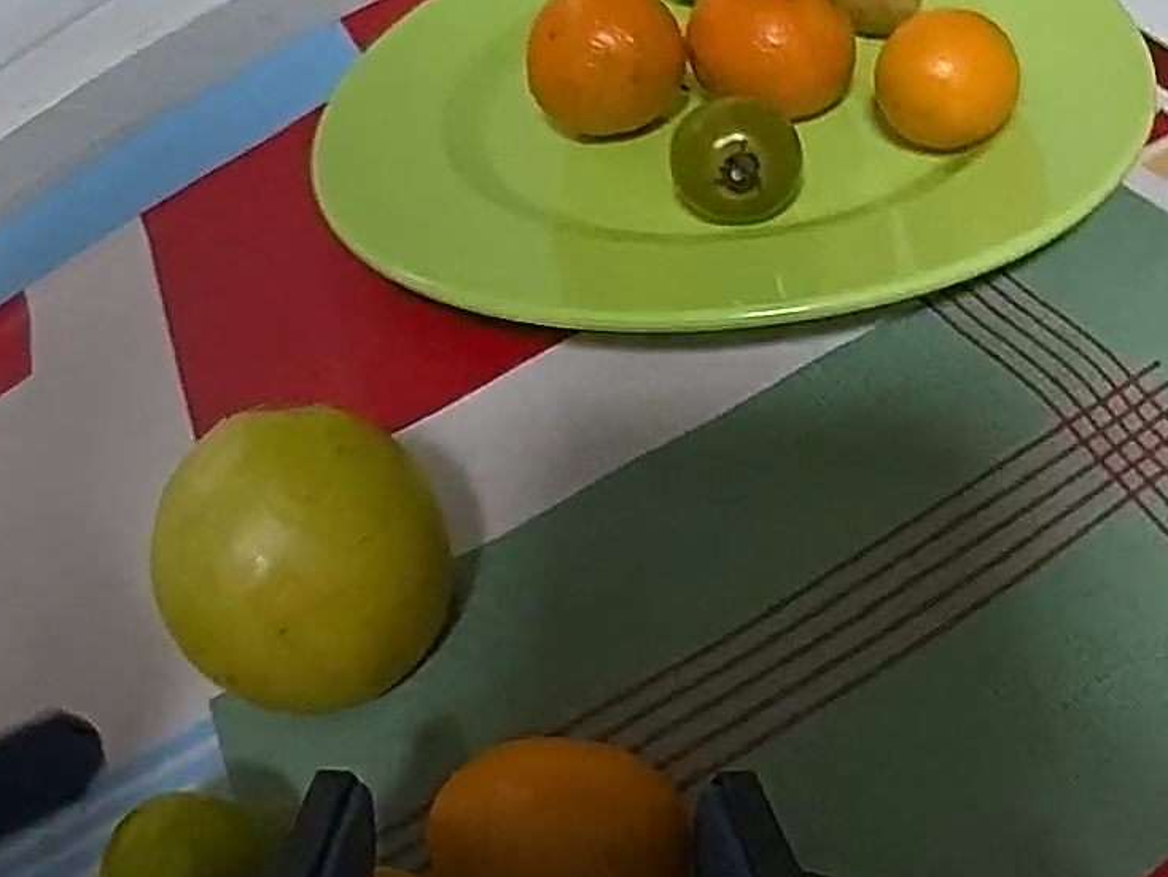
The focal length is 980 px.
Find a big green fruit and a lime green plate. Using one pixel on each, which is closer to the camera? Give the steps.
Big green fruit: pixel (301, 540), depth ≈ 13.8 cm
Lime green plate: pixel (443, 182), depth ≈ 22.9 cm
Comparison: 13.8 < 22.9
Closer to the camera: big green fruit
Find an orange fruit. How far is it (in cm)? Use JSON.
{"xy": [559, 842], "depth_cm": 11.6}
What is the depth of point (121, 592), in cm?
19.9
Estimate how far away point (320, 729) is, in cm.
16.5
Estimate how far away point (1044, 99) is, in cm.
19.1
